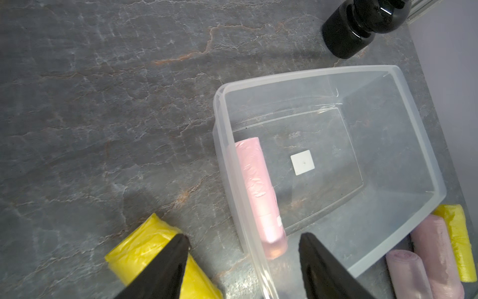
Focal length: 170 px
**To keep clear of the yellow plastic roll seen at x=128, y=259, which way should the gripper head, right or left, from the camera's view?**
right

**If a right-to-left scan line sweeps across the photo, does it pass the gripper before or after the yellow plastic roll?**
before

